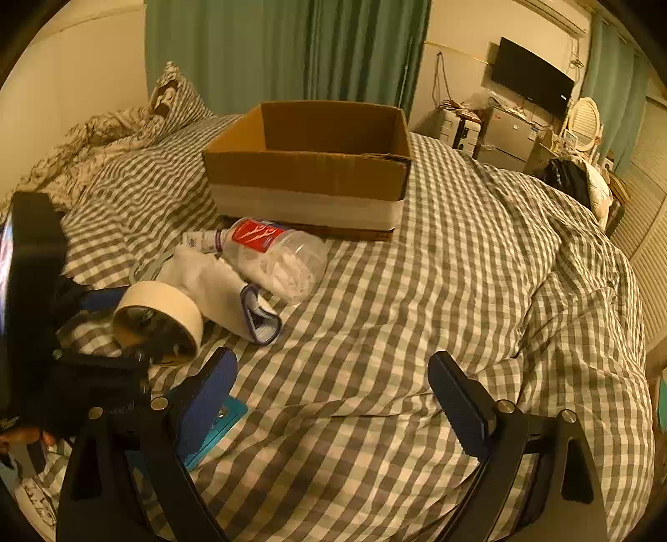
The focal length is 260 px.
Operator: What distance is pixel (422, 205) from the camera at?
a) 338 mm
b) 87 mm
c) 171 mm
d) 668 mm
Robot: a)
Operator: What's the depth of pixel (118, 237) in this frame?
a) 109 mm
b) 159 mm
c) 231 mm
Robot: c)
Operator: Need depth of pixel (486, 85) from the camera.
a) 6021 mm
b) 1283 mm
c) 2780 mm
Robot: b)
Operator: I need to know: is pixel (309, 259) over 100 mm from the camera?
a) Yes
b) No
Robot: a)
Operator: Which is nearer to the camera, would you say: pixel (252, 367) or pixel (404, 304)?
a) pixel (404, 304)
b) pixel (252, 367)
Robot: b)
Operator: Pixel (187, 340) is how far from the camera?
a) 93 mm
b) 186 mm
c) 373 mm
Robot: b)
